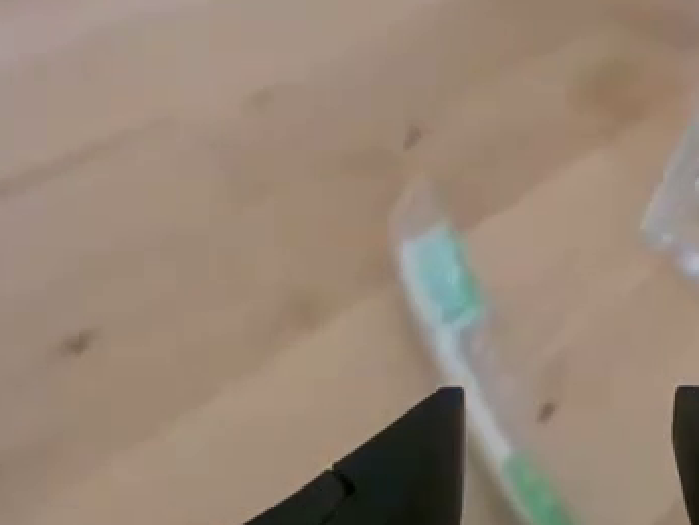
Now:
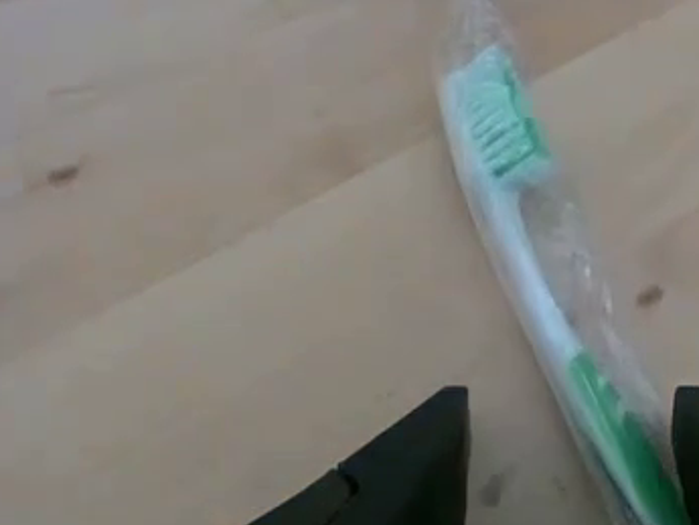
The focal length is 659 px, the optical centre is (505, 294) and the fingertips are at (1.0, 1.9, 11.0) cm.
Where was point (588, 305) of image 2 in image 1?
[514, 417]
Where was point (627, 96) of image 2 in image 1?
[527, 249]
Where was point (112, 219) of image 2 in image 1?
[121, 380]
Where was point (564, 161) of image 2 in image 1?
[489, 307]
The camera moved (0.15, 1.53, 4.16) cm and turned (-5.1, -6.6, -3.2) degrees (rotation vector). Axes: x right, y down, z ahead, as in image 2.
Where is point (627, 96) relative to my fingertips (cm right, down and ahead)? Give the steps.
In image 1: (527, 249)
Lens distortion: small
Without the rotation = (527, 249) rotated by (5.1, 6.6, 3.2) degrees = (608, 192)
Parallax in y = 192 - 96 = 96 px
Pixels from centre = 192 - 294 = -102 px
Depth = (focal length * move down - pixels from centre * move ahead) / parallax = (659 * 1.53 - (-102) * 4.16) / 96 = (1008.27 - (-424.32)) / 96 = 1432.59 / 96 = 14.9 cm
Right of the camera = (x - centre x) * depth / focal length = (627 - 505) * 14.9 / 659 = 2.8 cm
Down from the camera = (y - centre y) * depth / focal length = (96 - 294) * 14.9 / 659 = -4.5 cm
Offset = (right, down, depth) - fingertips = (2.8, -4.5, 14.9) - (1.0, 1.9, 11.0) = (1.8, -6.4, 3.9) cm
Would closing now pinch that exact spot? no
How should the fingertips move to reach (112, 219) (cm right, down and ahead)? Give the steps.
In image 1: (121, 380)
Lens distortion: small
Without the rotation = (121, 380) rotated by (5.1, 6.6, 3.2) degrees = (216, 300)
Parallax in x = 216 - 112 = 104 px
Pixels from centre = 216 - 505 = -289 px
Depth = (focal length * move right - pixels from centre * move ahead) / parallax = (659 * 0.15 - (-289) * 4.16) / 104 = (98.85 - (-1202.24)) / 104 = 1301.09 / 104 = 12.5 cm
Right of the camera = (x - centre x) * depth / focal length = (112 - 505) * 12.5 / 659 = -7.5 cm
Down from the camera = (y - centre y) * depth / focal length = (219 - 294) * 12.5 / 659 = -1.4 cm
Offset = (right, down, depth) - fingertips = (-7.5, -1.4, 12.5) - (1.0, 1.9, 11.0) = (-8.5, -3.3, 1.5) cm
Would closing now pinch that exact spot? no
